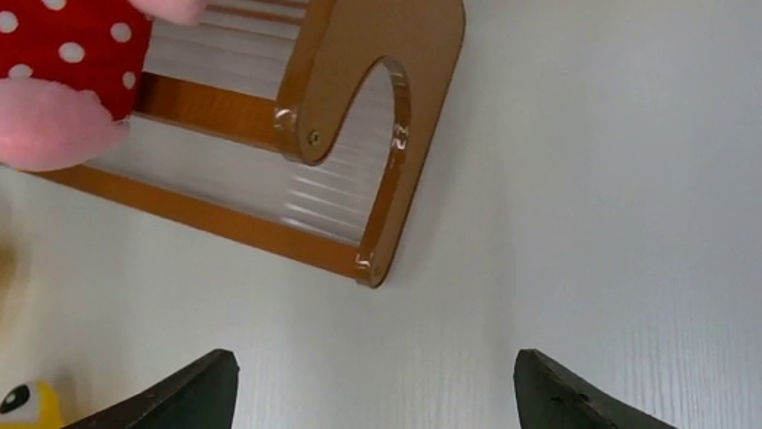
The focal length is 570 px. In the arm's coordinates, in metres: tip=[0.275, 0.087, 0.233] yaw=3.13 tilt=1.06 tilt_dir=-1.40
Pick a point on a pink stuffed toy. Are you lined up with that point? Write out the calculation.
Pink stuffed toy: at (37, 13)
Where the gripper would land if lowered straight down: (481, 370)
Error right in the image ≈ -0.133 m
Error up in the image ≈ 0.125 m
Image right, in the arm's axes = (cos(yaw), sin(yaw)) = (cos(3.13), sin(3.13)) = (-1.000, 0.012)
Image up, in the arm's axes = (-sin(yaw), cos(yaw)) = (-0.012, -1.000)
Move = error right × image right + error up × image up = -0.133 × (-1.000, 0.012) + 0.125 × (-0.012, -1.000) = (0.132, -0.127) m
Target = tip + move = (0.275, 0.087) + (0.132, -0.127) = (0.407, -0.040) m
Distance to move = √(0.132² + (-0.127)²) = 0.183 m
Lined up (within 0.02 m)? 0.183 ≥ 0.02, so no
